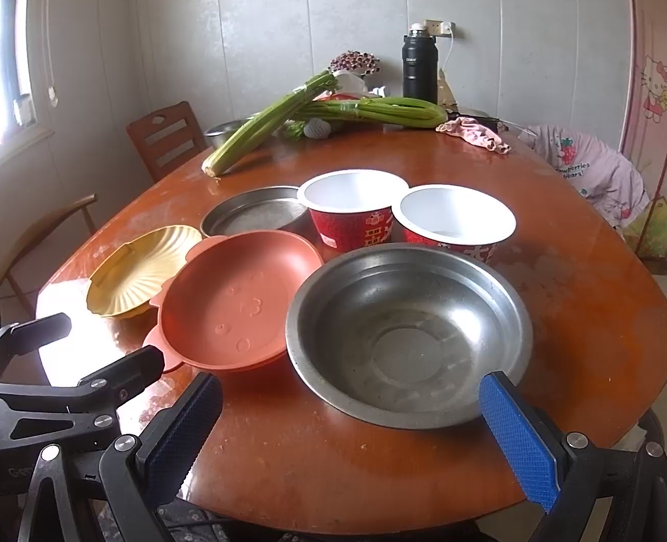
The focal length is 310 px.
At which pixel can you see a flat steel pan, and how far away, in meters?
[257, 211], 0.399 meters

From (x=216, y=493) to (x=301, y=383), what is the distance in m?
0.091

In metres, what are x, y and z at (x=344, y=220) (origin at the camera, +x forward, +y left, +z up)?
(0.273, -0.009, 0.044)

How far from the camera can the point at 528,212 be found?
351 millimetres

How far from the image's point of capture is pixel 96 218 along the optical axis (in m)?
1.032

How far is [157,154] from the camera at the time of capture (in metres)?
1.081

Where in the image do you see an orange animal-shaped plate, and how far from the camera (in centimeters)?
(238,303), 25.3 centimeters

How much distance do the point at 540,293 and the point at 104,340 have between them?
0.410 metres

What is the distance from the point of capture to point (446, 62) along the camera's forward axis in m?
1.021

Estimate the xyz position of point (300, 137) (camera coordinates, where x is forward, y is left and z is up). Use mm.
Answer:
(704, 83, 319)

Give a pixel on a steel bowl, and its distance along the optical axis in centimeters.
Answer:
(410, 333), 21.4 centimeters

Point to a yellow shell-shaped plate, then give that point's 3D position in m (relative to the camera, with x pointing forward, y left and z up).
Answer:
(140, 272), at (0.314, 0.224, 0.001)

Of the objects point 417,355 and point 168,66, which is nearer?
point 417,355

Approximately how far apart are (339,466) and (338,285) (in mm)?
119

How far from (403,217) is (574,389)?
18.8cm

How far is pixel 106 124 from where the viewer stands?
3.281 ft

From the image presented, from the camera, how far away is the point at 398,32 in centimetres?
96.8

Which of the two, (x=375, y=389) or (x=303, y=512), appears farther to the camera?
(x=375, y=389)

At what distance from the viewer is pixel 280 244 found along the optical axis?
0.945ft

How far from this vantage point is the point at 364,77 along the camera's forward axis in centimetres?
108.6

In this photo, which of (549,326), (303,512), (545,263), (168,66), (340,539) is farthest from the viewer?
(168,66)
